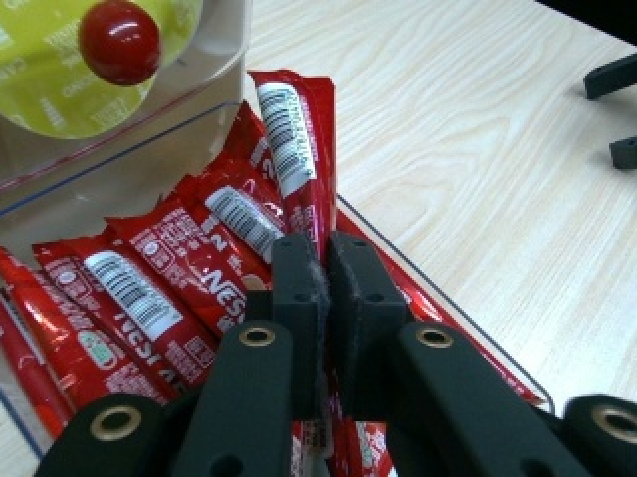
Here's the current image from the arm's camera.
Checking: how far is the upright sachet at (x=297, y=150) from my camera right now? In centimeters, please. 11.2 centimetres
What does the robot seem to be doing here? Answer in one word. Grasping
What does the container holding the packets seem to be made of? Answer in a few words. Clear plastic
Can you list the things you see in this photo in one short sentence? There is a black gripper, a clear container of red packets, another container with a yellow-green round item and a shiny red ball-like object, and a light wood-grain surface.
